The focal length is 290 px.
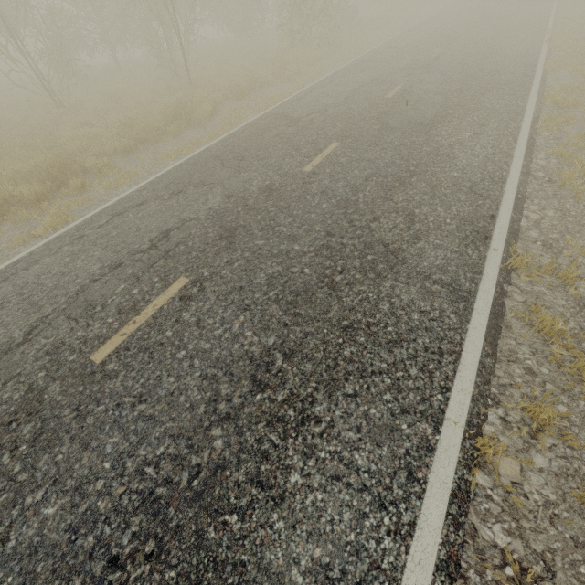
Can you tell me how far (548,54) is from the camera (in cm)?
1055

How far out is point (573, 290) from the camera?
3.55 m

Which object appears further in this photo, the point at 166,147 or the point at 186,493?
the point at 166,147

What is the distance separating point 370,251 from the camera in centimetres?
418

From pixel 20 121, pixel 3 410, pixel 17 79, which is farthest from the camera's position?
pixel 17 79

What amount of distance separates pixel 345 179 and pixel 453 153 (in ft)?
7.85

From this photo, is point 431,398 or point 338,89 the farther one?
point 338,89

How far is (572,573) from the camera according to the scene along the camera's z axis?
2.02m

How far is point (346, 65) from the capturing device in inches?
508

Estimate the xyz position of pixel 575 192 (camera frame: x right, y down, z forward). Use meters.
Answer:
(4.69, -1.66, 4.85)

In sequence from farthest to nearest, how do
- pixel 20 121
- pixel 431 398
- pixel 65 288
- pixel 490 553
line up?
pixel 20 121
pixel 65 288
pixel 431 398
pixel 490 553

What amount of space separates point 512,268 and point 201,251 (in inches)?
174

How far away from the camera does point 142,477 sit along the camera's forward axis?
98.8 inches

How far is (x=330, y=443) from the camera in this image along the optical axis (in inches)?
101

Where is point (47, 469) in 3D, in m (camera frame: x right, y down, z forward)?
(-2.20, 1.59, 2.63)

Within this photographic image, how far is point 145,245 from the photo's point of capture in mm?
4922

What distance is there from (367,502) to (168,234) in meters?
4.71

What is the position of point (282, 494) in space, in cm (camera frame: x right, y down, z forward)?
(-8, 162, 234)

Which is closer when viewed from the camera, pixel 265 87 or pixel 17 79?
pixel 265 87

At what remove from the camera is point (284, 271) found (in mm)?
4070

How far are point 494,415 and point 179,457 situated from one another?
290 cm

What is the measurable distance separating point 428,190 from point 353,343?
11.4 ft

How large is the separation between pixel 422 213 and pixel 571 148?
419cm
